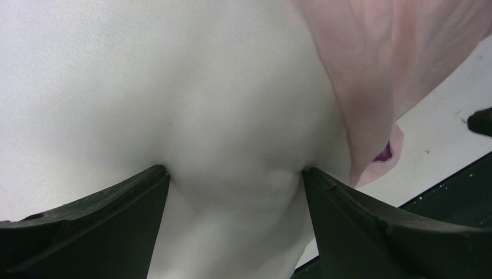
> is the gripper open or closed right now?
open
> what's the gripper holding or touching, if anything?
it looks to be touching or right up against a piece of white cloth.
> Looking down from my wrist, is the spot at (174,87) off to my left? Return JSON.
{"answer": true}
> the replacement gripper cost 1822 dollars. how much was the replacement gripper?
it cost 1822 dollars.
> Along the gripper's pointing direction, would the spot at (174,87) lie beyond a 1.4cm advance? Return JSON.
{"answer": true}
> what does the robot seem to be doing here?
it seems to be handling some fabric, maybe to fold or move it.
